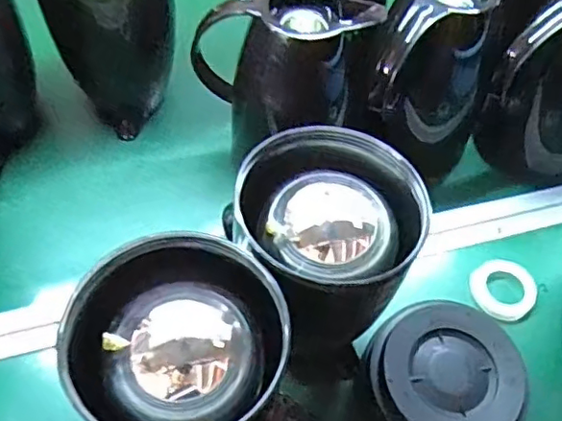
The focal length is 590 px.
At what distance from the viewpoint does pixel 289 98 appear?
52.2 cm

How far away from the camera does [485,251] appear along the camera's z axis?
1.950 feet

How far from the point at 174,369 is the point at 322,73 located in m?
0.286

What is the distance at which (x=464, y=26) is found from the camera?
0.534m

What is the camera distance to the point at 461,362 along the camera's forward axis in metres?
0.467

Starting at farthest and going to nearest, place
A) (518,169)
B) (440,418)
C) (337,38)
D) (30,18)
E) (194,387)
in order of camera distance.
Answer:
(518,169) → (30,18) → (337,38) → (440,418) → (194,387)

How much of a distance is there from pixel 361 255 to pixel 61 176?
1.239 ft

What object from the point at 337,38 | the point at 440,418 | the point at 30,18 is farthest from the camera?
the point at 30,18

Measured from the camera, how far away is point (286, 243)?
405 mm

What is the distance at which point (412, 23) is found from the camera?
1.627ft

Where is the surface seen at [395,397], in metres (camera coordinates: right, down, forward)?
(0.086, 0.141, 0.446)

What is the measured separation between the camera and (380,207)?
420mm

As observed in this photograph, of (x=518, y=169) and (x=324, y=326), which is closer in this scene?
(x=324, y=326)

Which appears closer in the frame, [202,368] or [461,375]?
[202,368]

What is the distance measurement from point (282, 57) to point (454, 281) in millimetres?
268

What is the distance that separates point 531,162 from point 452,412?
0.324 meters

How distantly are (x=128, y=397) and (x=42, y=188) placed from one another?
13.82 inches

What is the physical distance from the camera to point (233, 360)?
36.8 cm

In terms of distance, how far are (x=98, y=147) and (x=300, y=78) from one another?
261mm

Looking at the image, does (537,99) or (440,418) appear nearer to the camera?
(440,418)

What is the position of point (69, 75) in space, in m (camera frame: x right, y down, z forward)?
(-0.220, -0.141, 0.616)

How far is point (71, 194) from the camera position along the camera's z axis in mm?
640

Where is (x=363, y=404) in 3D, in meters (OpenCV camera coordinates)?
(0.072, 0.169, 0.513)
